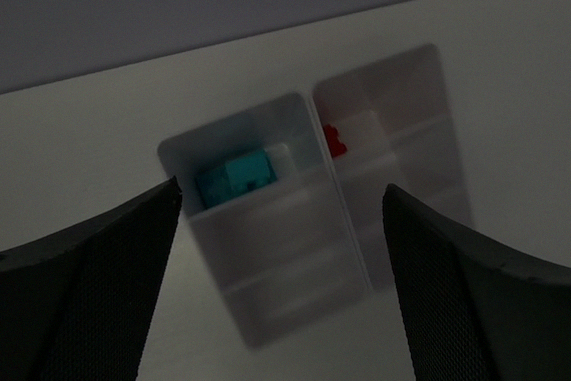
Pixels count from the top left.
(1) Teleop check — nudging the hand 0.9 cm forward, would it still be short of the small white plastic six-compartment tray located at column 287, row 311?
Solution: yes
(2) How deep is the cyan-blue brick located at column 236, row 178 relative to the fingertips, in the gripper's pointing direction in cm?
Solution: 8.9 cm
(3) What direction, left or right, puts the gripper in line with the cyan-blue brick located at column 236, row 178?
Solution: left
